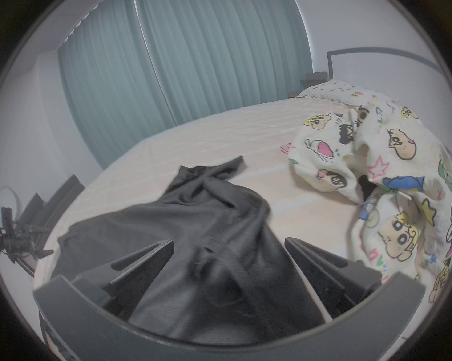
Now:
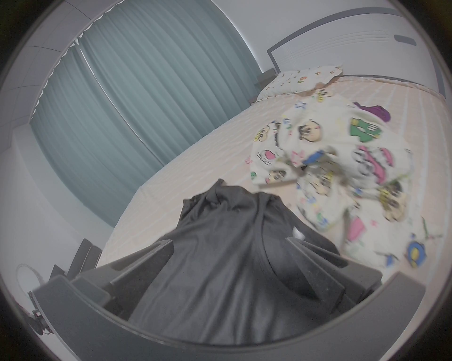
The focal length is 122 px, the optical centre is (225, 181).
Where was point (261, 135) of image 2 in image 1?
[317, 122]
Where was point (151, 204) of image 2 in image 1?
[145, 160]
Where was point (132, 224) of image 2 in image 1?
[118, 175]
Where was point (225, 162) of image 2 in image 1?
[249, 140]
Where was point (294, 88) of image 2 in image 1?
[345, 98]
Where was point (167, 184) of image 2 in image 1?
[171, 144]
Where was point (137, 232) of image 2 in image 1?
[117, 186]
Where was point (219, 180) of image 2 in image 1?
[240, 158]
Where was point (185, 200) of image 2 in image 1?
[182, 167]
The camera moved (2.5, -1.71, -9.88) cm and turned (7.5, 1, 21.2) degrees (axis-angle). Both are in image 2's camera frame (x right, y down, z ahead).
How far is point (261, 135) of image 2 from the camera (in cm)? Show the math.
Same point in image 1: (317, 122)
Lens distortion: too large to triangulate
Depth ≈ 28.8 cm
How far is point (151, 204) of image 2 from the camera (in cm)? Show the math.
Same point in image 1: (145, 160)
Lens distortion: too large to triangulate
Depth ≈ 54.4 cm
